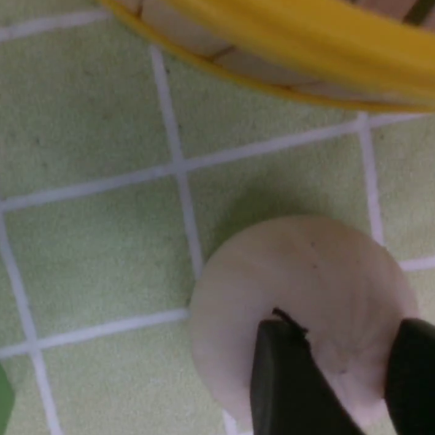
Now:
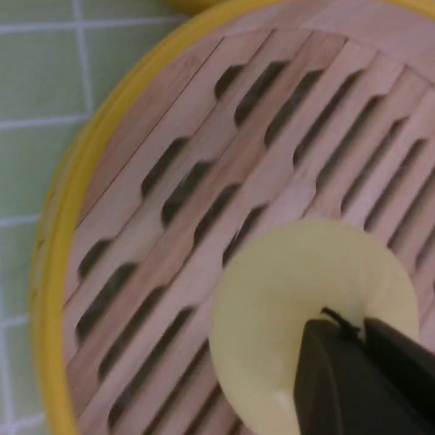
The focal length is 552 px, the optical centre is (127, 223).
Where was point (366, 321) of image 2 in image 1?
on the gripper
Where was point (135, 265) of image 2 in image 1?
out of view
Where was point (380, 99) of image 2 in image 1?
out of view
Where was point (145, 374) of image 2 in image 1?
out of view
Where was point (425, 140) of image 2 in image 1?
out of view
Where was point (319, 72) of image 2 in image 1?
out of view
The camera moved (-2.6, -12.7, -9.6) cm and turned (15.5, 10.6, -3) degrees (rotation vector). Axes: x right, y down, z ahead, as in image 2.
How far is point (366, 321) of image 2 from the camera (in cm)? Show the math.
Match in image 1: it moves with the camera, so can't triangulate
Estimated depth ~ 11.3 cm
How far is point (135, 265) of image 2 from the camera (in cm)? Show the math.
Match in image 1: out of view, so can't triangulate
Estimated depth ~ 21.6 cm
